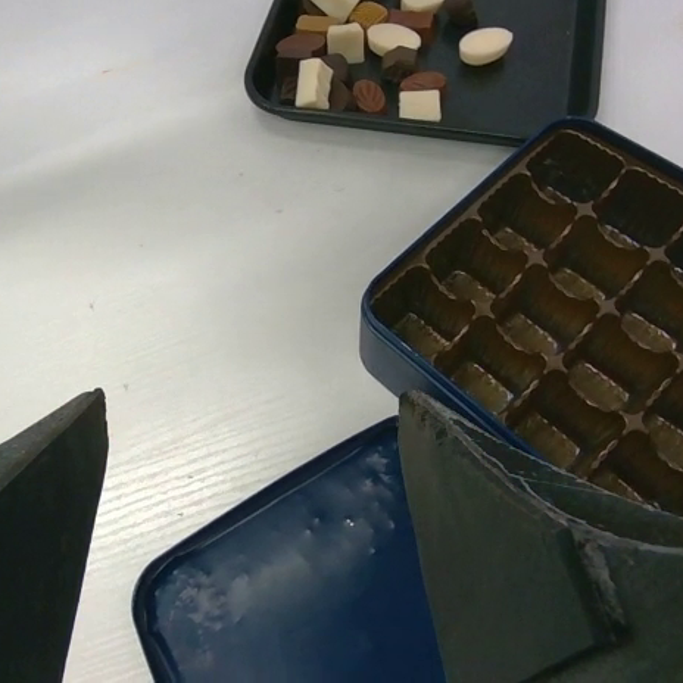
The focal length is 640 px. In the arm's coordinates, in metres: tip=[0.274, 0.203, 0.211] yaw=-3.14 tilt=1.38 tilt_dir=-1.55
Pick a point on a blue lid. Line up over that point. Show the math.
Blue lid: pixel (314, 580)
Spot straight below the gripper: (295, 549)
Error right in the image ≈ 0.008 m
Error up in the image ≈ -0.015 m
Image right, in the arm's axes = (cos(yaw), sin(yaw)) = (cos(-3.14), sin(-3.14)) = (-1.000, -0.002)
Image up, in the arm's axes = (-sin(yaw), cos(yaw)) = (0.002, -1.000)
Move = error right * image right + error up * image up = 0.008 * (-1.000, -0.002) + (-0.015) * (0.002, -1.000) = (-0.008, 0.015) m
New position = tip + move = (0.274, 0.203) + (-0.008, 0.015) = (0.266, 0.218) m
Length of the move = sqrt((-0.008)^2 + 0.015^2) = 0.017 m
Lined up already (within 0.02 m)? 0.017 < 0.02, so yes
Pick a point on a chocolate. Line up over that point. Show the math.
Chocolate: pixel (374, 43)
Spot straight below the gripper: (295, 549)
Error right in the image ≈ 0.068 m
Error up in the image ≈ 0.353 m
Image right, in the arm's axes = (cos(yaw), sin(yaw)) = (cos(-3.14), sin(-3.14)) = (-1.000, -0.002)
Image up, in the arm's axes = (-sin(yaw), cos(yaw)) = (0.002, -1.000)
Move = error right * image right + error up * image up = 0.068 * (-1.000, -0.002) + 0.353 * (0.002, -1.000) = (-0.067, -0.353) m
New position = tip + move = (0.274, 0.203) + (-0.067, -0.353) = (0.207, -0.150) m
Length of the move = sqrt((-0.067)^2 + (-0.353)^2) = 0.359 m
Lined up already (within 0.02 m)? 0.359 >= 0.02, so no
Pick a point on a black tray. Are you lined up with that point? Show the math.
Black tray: pixel (549, 80)
Spot straight below the gripper: (295, 549)
Error right in the image ≈ 0.190 m
Error up in the image ≈ 0.317 m
Image right, in the arm's axes = (cos(yaw), sin(yaw)) = (cos(-3.14), sin(-3.14)) = (-1.000, -0.002)
Image up, in the arm's axes = (-sin(yaw), cos(yaw)) = (0.002, -1.000)
Move = error right * image right + error up * image up = 0.190 * (-1.000, -0.002) + 0.317 * (0.002, -1.000) = (-0.189, -0.317) m
New position = tip + move = (0.274, 0.203) + (-0.189, -0.317) = (0.085, -0.114) m
Length of the move = sqrt((-0.189)^2 + (-0.317)^2) = 0.369 m
Lined up (within 0.02 m)? 0.369 >= 0.02, so no
